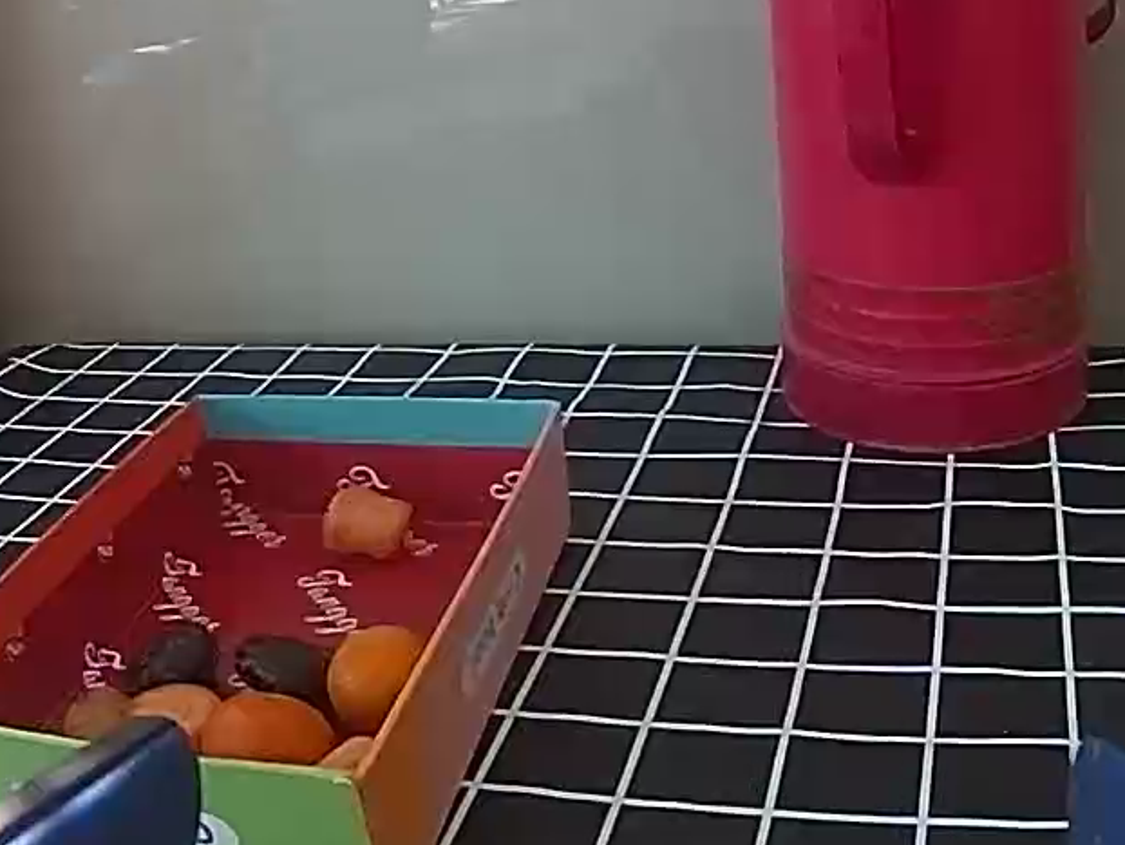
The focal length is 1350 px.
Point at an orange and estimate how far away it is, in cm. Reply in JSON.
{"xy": [264, 724], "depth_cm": 37.9}
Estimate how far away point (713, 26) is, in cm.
67.7
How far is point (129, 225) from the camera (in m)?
0.795
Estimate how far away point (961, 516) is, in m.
0.529
